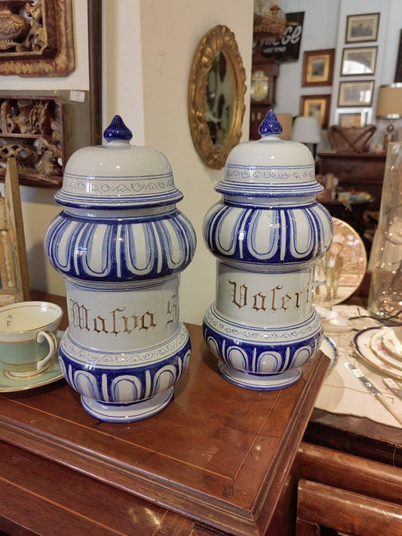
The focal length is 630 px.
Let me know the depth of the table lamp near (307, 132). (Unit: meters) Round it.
~4.88 m.
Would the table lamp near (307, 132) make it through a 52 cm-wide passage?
Yes.
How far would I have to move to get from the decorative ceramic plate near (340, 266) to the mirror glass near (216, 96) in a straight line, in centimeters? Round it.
~64 cm.
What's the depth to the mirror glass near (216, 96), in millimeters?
~1921 mm.
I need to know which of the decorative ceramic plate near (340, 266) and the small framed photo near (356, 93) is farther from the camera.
The small framed photo.
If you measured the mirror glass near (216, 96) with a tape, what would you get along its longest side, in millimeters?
~431 mm.
